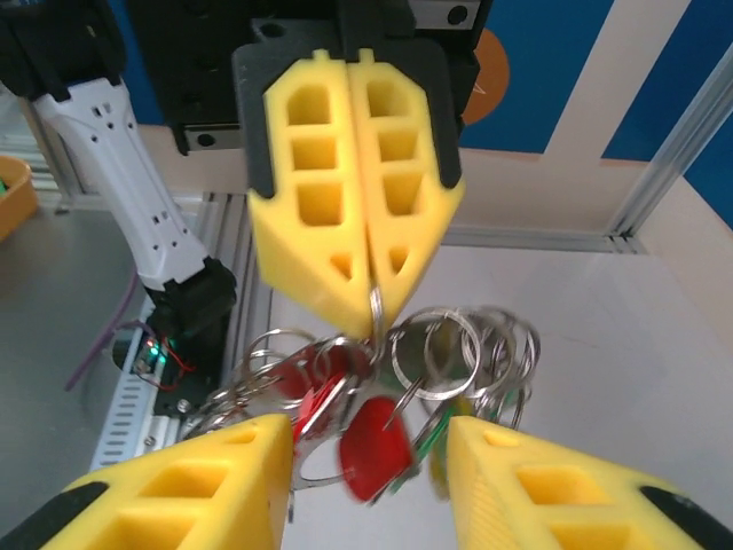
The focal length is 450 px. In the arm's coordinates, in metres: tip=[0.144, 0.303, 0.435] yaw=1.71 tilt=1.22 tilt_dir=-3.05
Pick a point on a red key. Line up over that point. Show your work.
Red key: at (375, 453)
Going straight down, the gripper lands at: (351, 488)
Error right in the image ≈ 0.005 m
Error up in the image ≈ 0.006 m
Image right, in the arm's axes = (cos(yaw), sin(yaw)) = (cos(1.71), sin(1.71)) = (-0.139, 0.990)
Image up, in the arm's axes = (-sin(yaw), cos(yaw)) = (-0.990, -0.139)
Move = error right × image right + error up × image up = 0.005 × (-0.139, 0.990) + 0.006 × (-0.990, -0.139) = (-0.007, 0.004) m
Target = tip + move = (0.144, 0.303) + (-0.007, 0.004) = (0.137, 0.307) m
Distance to move = √((-0.007)² + 0.004²) = 0.008 m
Lined up before the move (within 0.02 m)? 0.008 < 0.02, so yes
